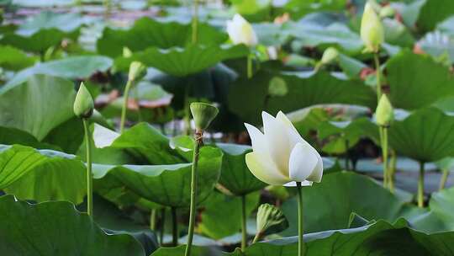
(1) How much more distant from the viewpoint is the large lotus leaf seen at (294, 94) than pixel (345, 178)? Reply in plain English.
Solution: The additional distance from the camera to the large lotus leaf seen at (294, 94), beyond pixel (345, 178), is 1.21 m.
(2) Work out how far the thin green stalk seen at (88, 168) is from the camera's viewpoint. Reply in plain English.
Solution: Looking through the camera, the thin green stalk seen at (88, 168) is about 2.75 m away.
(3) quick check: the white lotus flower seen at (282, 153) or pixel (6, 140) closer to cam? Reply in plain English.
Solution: Looking at the white lotus flower seen at (282, 153) and pixel (6, 140), the camera sits closer to the white lotus flower seen at (282, 153).
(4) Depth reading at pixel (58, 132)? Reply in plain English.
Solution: From the look of it, pixel (58, 132) is 3.59 m from the camera.
